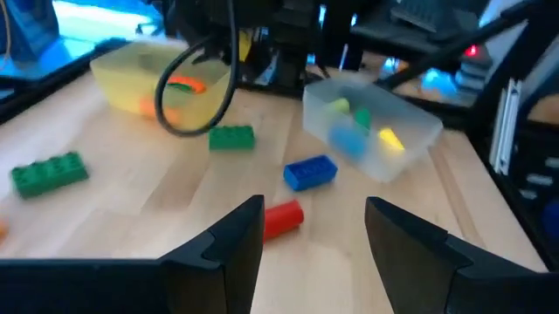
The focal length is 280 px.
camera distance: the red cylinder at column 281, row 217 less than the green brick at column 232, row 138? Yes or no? yes
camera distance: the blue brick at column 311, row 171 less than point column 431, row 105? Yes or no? yes
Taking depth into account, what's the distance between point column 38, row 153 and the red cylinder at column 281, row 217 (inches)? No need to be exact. About 13 inches, straight-line.
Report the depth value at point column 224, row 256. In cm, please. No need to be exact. 6 centimeters or so.
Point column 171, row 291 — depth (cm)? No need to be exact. Close to 4 centimeters.
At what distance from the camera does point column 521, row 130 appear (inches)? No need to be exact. That's 19 inches.
